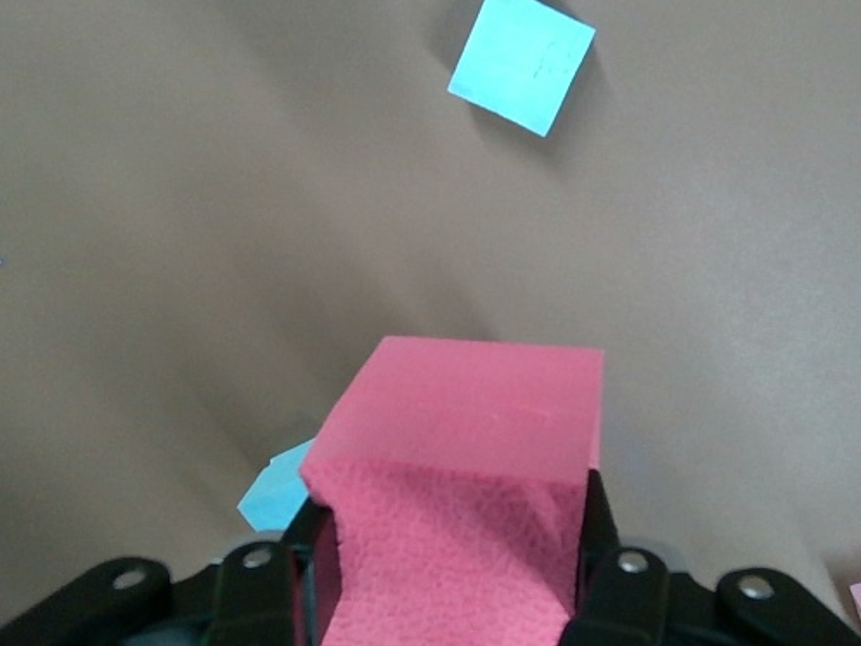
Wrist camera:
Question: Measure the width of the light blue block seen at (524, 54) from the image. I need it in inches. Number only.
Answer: 2.3

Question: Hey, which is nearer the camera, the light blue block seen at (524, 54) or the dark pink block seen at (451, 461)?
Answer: dark pink block

